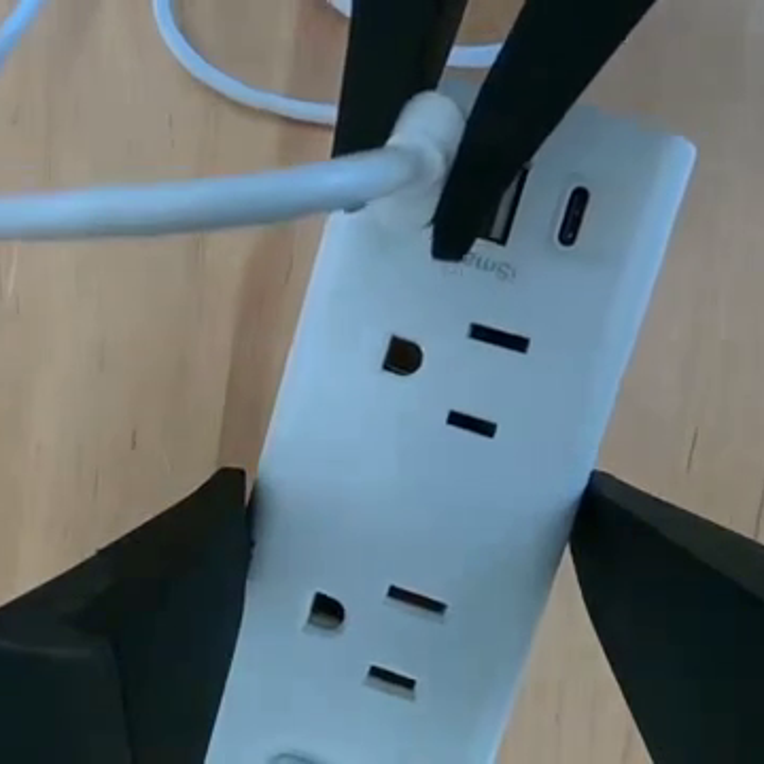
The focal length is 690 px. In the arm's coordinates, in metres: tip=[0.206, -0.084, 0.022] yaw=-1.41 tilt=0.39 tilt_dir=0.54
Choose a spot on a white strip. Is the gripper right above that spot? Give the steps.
White strip: pixel (444, 444)
Where the gripper would land: (397, 509)
Error right in the image ~ 0.008 m
Error up in the image ~ 0.011 m
Image right, in the arm's axes = (cos(yaw), sin(yaw)) = (cos(-1.41), sin(-1.41)) = (0.160, -0.987)
Image up, in the arm's axes = (-sin(yaw), cos(yaw)) = (0.987, 0.160)
Move = error right * image right + error up * image up = 0.008 * (0.160, -0.987) + 0.011 * (0.987, 0.160) = (0.012, -0.006) m
New position = tip + move = (0.206, -0.084) + (0.012, -0.006) = (0.218, -0.090) m
Length of the move = sqrt(0.012**2 + (-0.006)**2) = 0.013 m
Lined up (within 0.02 m)? 0.013 < 0.02, so yes
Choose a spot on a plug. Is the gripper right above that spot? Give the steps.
Plug: pixel (431, 130)
Where the gripper would land: (397, 509)
Error right in the image ~ 0.006 m
Error up in the image ~ 0.046 m
Image right, in the arm's axes = (cos(yaw), sin(yaw)) = (cos(-1.41), sin(-1.41)) = (0.160, -0.987)
Image up, in the arm's axes = (-sin(yaw), cos(yaw)) = (0.987, 0.160)
Move = error right * image right + error up * image up = 0.006 * (0.160, -0.987) + 0.046 * (0.987, 0.160) = (0.046, 0.001) m
New position = tip + move = (0.206, -0.084) + (0.046, 0.001) = (0.252, -0.083) m
Length of the move = sqrt(0.046**2 + 0.001**2) = 0.046 m
Lined up (within 0.02 m)? 0.046 >= 0.02, so no
